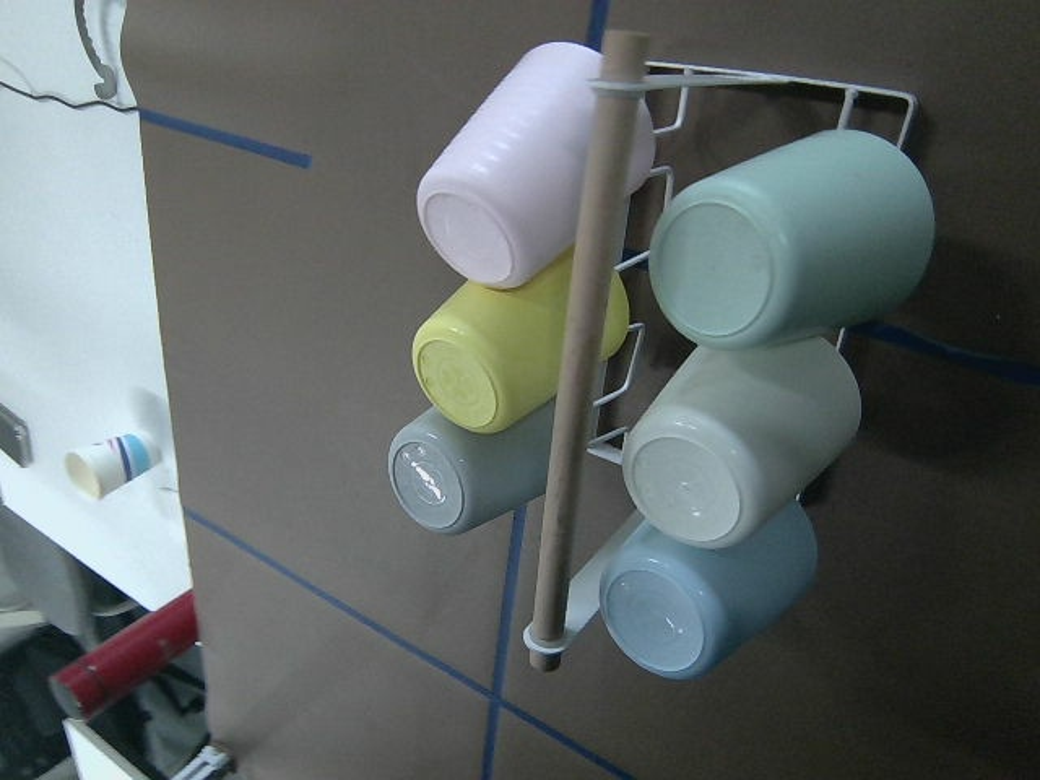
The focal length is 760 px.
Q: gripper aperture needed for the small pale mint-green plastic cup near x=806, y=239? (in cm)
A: 6.2 cm
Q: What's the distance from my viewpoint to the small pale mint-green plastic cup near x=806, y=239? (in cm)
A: 23.0 cm
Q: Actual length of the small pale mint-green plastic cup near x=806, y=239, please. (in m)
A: 0.101 m
